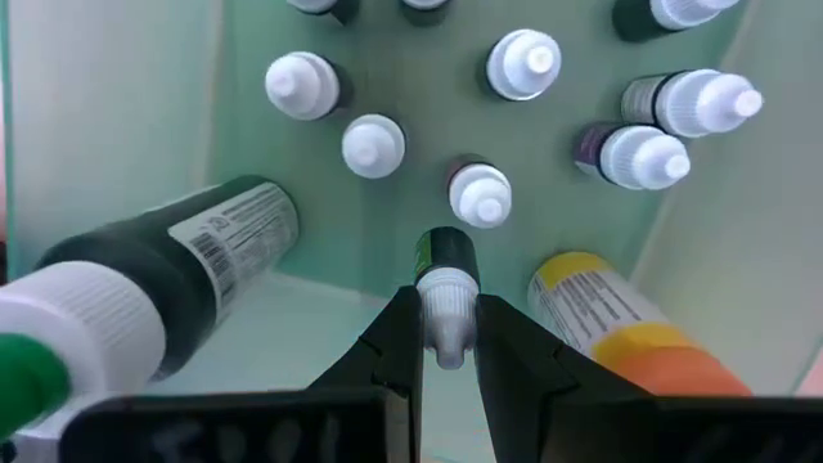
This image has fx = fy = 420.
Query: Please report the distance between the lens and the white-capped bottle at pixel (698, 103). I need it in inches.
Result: 4.1
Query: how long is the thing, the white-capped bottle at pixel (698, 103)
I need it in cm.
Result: 4.1
